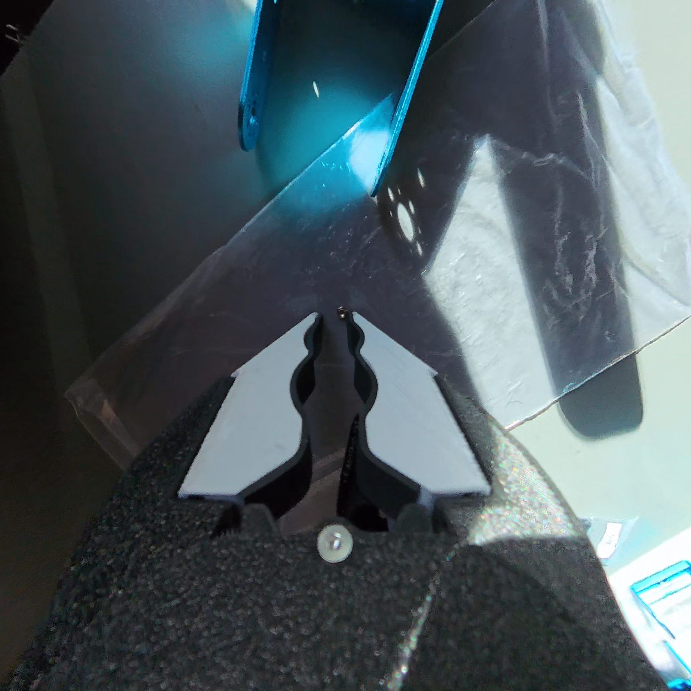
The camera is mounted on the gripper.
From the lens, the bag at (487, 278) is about 15.5 cm away.
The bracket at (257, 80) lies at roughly 11.2 cm from the camera.
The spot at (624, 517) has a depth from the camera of 21.3 cm.
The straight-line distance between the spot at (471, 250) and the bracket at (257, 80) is 11.3 cm.
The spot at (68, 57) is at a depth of 11.7 cm.
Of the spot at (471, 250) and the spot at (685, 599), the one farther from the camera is the spot at (685, 599).
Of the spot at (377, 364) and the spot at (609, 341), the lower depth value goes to the spot at (377, 364).
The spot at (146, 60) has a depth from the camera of 11.9 cm.
